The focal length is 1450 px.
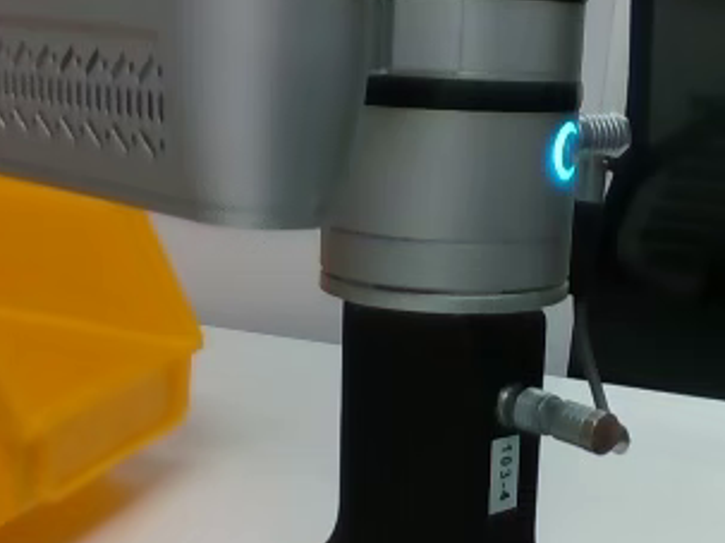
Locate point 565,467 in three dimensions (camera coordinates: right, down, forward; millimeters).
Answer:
(96, 93, 679)

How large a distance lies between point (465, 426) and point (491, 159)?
5.7 cm

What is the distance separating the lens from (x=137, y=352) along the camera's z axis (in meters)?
0.617

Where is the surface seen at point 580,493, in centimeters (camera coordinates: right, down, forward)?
(9.8, 10.0, 64.6)

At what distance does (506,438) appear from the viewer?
0.297 m

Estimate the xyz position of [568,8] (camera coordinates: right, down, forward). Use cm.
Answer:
(3.8, -4.9, 27.5)

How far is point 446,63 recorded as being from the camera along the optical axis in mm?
266

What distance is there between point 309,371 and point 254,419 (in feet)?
0.285

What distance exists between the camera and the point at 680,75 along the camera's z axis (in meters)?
2.283

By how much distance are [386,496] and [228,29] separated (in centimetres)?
10.8

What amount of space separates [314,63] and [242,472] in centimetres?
41.7

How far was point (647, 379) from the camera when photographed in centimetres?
194.9

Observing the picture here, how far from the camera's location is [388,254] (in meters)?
0.276

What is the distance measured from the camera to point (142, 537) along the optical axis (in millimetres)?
570

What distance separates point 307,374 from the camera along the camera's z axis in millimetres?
794

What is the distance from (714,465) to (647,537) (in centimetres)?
11.1

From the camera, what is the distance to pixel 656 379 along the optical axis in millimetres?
1951

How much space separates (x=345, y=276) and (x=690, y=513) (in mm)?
392
